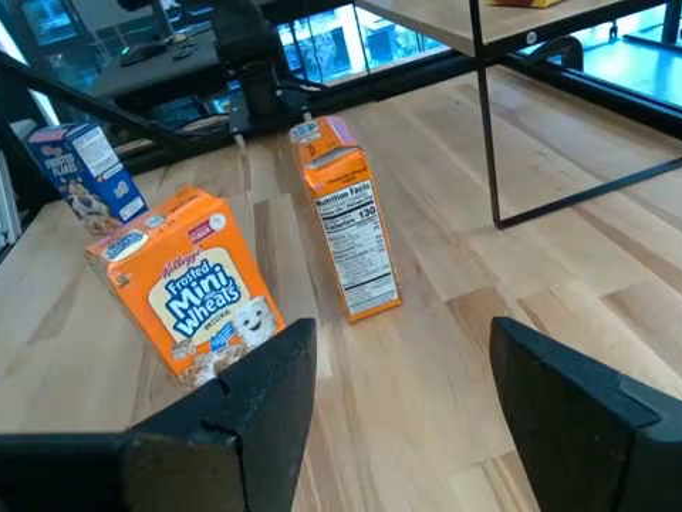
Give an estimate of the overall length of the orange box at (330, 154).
Roughly 13.8 centimetres
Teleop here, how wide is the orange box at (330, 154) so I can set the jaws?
Roughly 3.7 centimetres
